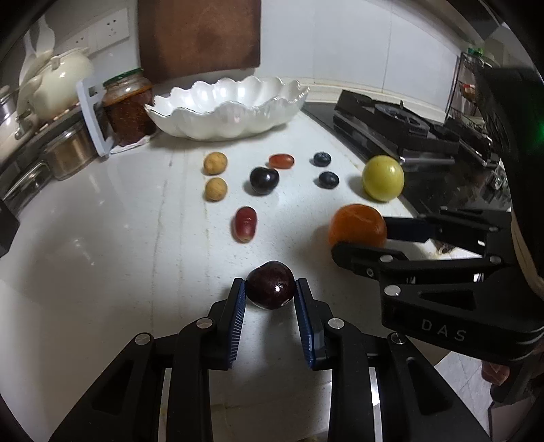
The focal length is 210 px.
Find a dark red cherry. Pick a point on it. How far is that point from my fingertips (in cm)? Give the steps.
Where the fingertips would meet: at (269, 285), depth ≈ 13.1 cm
Dark red cherry: at (271, 289), depth ≈ 11.0 cm
Forward = object depth - fingertip depth = 11.0 - 13.1 = -2.1 cm
Right of the fingertips ≈ 0.1 cm
Down from the fingertips ≈ -0.3 cm
Straight-line distance = sqrt(forward^2 + right^2 + down^2) = sqrt((-2.1)^2 + 0.1^2 + (-0.3)^2) = 2.1 cm
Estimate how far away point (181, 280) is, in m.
0.144
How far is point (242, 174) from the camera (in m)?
0.230
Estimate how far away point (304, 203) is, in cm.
19.8
